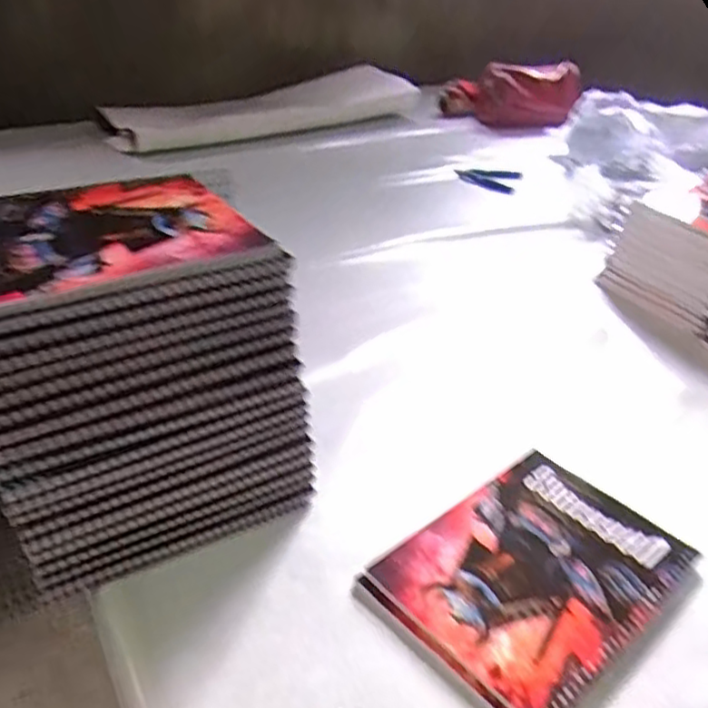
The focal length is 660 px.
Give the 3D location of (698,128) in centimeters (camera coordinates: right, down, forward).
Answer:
(59.7, -39.1, 115.1)

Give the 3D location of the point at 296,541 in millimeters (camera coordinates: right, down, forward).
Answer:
(-42, 136, 483)

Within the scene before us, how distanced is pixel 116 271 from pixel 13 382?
78 millimetres

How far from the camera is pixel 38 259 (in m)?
0.363

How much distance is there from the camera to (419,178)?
3.627 feet

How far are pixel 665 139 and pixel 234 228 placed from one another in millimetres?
943

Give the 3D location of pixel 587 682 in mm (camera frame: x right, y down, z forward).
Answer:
(139, 195, 395)

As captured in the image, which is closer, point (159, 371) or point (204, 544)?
point (159, 371)

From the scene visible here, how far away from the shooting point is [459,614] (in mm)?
426

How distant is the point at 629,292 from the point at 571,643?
21.25 inches

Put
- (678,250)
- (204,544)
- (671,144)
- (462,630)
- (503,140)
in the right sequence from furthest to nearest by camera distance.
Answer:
(503,140) → (671,144) → (678,250) → (204,544) → (462,630)

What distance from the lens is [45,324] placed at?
33.6 cm

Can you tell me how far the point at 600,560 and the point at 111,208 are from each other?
1.350 ft

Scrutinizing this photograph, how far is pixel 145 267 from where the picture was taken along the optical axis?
0.368 m

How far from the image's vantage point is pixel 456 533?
1.593 ft

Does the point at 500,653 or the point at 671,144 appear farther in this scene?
the point at 671,144

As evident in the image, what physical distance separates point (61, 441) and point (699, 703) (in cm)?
40.5

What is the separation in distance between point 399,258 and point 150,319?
1.674 feet

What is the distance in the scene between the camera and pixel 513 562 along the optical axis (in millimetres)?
467

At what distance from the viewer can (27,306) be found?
0.326 m

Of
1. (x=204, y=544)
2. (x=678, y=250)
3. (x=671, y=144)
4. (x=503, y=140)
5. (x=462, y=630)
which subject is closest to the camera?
(x=462, y=630)

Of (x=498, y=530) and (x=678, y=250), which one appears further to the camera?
(x=678, y=250)

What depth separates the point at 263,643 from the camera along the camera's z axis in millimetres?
414
